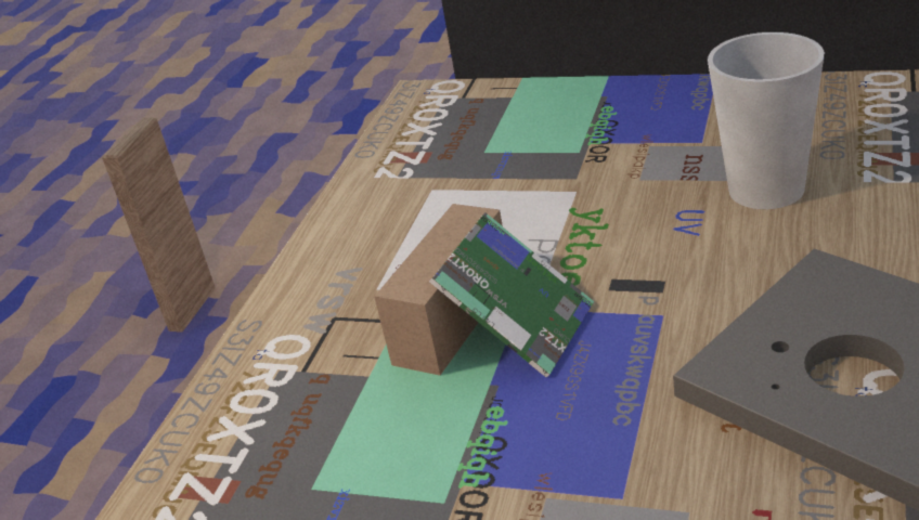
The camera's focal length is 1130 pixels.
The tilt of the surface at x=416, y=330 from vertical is 0°.
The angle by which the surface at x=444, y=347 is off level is 90°.
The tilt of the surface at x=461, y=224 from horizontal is 0°.
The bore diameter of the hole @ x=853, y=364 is 2.0 inches.
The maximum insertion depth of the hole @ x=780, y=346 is 0.3 inches.
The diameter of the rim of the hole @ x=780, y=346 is 0.4 inches.
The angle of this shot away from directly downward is 56°.
